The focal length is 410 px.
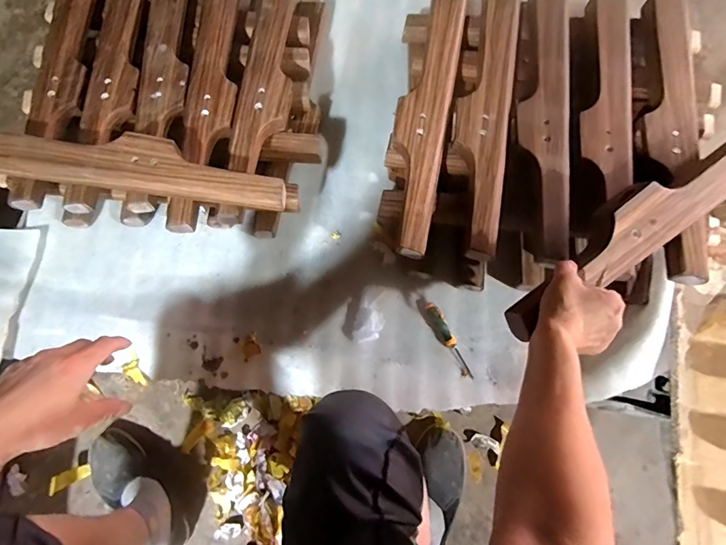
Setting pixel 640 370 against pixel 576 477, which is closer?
pixel 576 477

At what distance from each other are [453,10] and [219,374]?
77.8cm

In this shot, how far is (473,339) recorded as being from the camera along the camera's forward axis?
72.6cm

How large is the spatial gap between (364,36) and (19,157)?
0.710 meters

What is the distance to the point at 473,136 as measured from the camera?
70.3 cm

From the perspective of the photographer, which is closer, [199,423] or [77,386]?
[77,386]

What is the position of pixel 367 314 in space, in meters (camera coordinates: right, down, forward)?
(0.005, 0.072, 0.701)

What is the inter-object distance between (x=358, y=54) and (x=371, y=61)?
1.33 inches

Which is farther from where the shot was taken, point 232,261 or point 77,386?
point 232,261

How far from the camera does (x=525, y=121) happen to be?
2.351 ft

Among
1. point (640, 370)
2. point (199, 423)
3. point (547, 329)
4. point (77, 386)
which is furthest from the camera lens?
point (199, 423)

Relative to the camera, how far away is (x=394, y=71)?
877 mm

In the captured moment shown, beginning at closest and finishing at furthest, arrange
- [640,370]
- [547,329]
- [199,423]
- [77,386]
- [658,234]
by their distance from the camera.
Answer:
[77,386]
[547,329]
[658,234]
[640,370]
[199,423]

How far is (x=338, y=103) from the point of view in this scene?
0.843 meters

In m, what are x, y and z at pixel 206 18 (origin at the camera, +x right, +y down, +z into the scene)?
(-0.301, -0.484, 0.752)

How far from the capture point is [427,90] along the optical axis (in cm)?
72.0

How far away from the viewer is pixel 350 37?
0.895m

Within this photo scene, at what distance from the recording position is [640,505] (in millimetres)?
822

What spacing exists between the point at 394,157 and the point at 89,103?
0.550 meters

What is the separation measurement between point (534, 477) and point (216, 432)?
618mm

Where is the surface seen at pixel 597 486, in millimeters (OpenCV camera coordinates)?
(194, 179, 363)

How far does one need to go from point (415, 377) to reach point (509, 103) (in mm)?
490

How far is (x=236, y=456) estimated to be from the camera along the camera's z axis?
2.526ft
